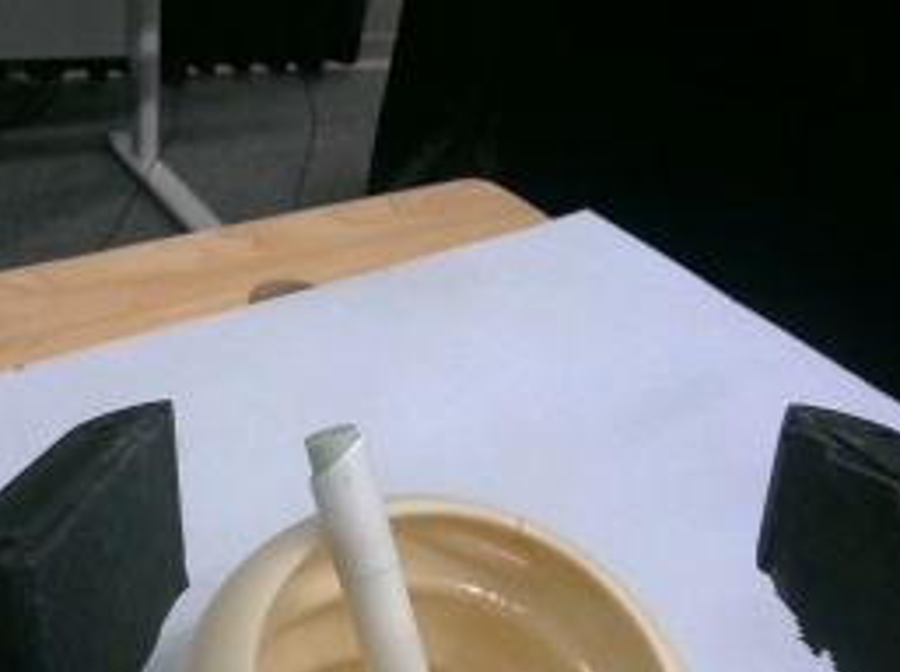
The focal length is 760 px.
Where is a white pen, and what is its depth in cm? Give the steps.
Position in the image: (379, 603)
Endpoints: (362, 643), (416, 627)
Size in pixels = √((416 − 362)² + (643 − 627)²) = 56 px
Actual size ≈ 1.1 cm
Depth = focal length × actual size / size in pixels = 760 × 1.1 / 56 = 14.9 cm
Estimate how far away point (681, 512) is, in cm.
33.3
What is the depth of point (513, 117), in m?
1.401
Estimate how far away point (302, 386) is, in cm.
34.0
